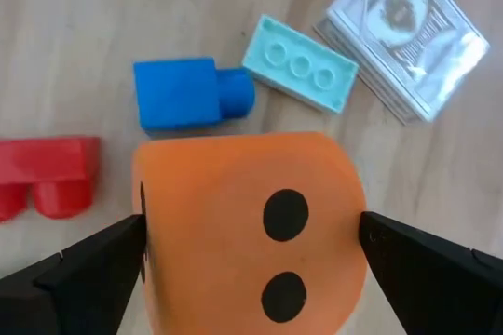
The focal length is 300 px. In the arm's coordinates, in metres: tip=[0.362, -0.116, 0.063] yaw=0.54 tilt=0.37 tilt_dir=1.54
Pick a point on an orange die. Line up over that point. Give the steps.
Orange die: pixel (247, 232)
Spot straight below the gripper: (250, 222)
Offset right in the image ≈ -0.004 m
Offset up in the image ≈ 0.000 m
Image right, in the arm's axes = (cos(yaw), sin(yaw)) = (cos(0.54), sin(0.54)) = (0.858, 0.514)
Image up, in the arm's axes = (-sin(yaw), cos(yaw)) = (-0.514, 0.858)
Move = offset right · image right + offset up · image up = -0.004 · (0.858, 0.514) + 0.000 · (-0.514, 0.858) = (-0.003, -0.002) m
New position = tip + move = (0.362, -0.116) + (-0.003, -0.002) = (0.359, -0.118) m
Distance to move = √((-0.003)² + (-0.002)²) = 0.004 m
Lined up before the move (within 0.02 m)? 0.004 < 0.02, so yes
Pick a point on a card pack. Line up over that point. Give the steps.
Card pack: pixel (406, 51)
Spot straight below the gripper: (250, 222)
Offset right in the image ≈ 0.111 m
Offset up in the image ≈ 0.086 m
Image right, in the arm's axes = (cos(yaw), sin(yaw)) = (cos(0.54), sin(0.54)) = (0.858, 0.514)
Image up, in the arm's axes = (-sin(yaw), cos(yaw)) = (-0.514, 0.858)
Move = offset right · image right + offset up · image up = 0.111 · (0.858, 0.514) + 0.086 · (-0.514, 0.858) = (0.051, 0.131) m
New position = tip + move = (0.362, -0.116) + (0.051, 0.131) = (0.413, 0.015) m
Distance to move = √(0.051² + 0.131²) = 0.141 m
Lined up before the move (within 0.02 m)? 0.141 ≥ 0.02, so no
